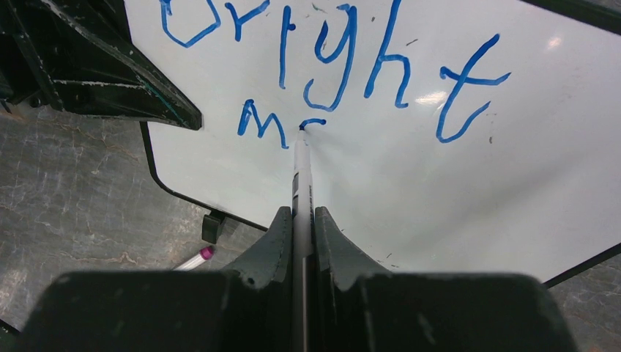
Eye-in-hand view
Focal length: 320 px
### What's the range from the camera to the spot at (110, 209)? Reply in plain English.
The spot at (110, 209) appears at a camera distance of 28.7 centimetres.

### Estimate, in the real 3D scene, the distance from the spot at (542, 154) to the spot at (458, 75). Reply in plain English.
A string stretched from the spot at (542, 154) to the spot at (458, 75) would measure 5.9 centimetres.

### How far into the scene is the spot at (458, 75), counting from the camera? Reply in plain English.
From the viewpoint of this photo, the spot at (458, 75) is 13.8 centimetres away.

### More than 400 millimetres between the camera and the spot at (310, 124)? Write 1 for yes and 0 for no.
0

